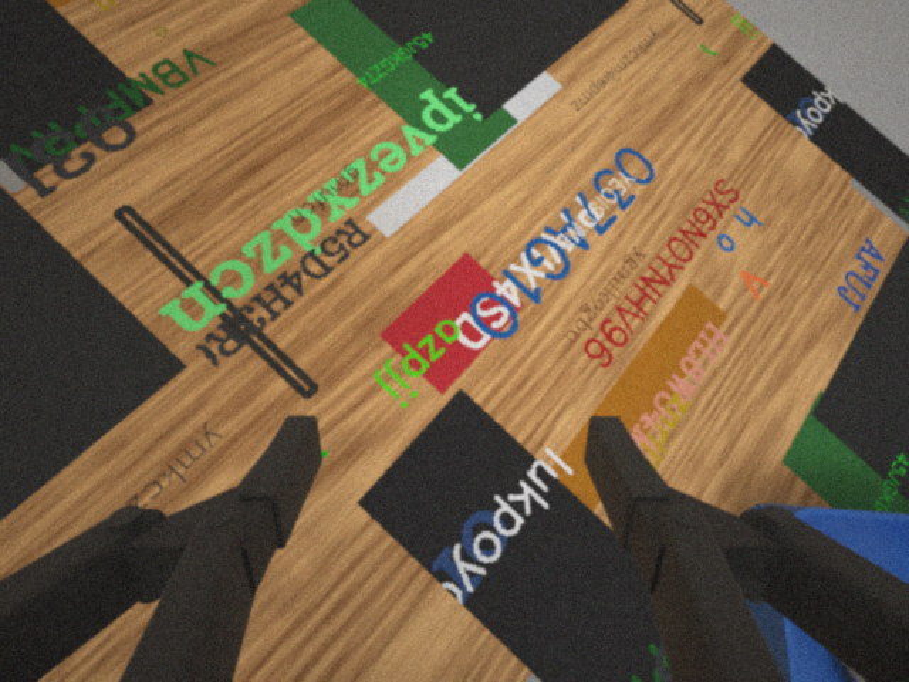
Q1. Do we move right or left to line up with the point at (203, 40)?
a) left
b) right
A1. a

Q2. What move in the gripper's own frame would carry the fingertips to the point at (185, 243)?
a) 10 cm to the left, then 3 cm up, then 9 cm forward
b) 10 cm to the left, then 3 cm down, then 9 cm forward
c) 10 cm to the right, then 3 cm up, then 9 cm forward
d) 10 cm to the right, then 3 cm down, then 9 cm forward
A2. a

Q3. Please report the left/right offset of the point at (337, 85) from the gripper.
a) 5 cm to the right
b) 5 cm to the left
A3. b

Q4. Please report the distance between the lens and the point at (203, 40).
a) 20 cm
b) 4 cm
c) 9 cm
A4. a

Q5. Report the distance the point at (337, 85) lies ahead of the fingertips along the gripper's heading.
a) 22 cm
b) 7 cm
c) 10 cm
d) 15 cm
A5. d

